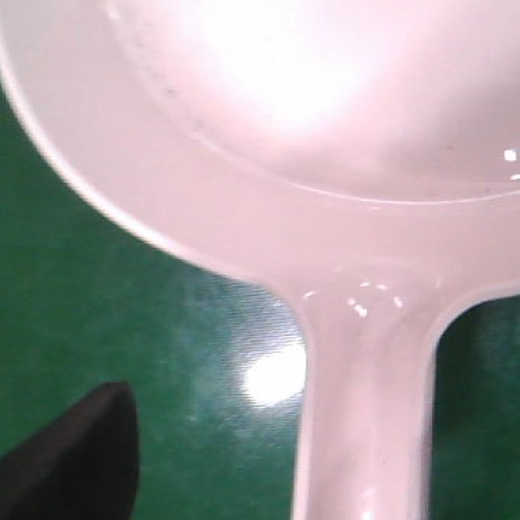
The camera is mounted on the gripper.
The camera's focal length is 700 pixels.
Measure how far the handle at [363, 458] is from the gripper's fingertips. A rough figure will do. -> 3cm
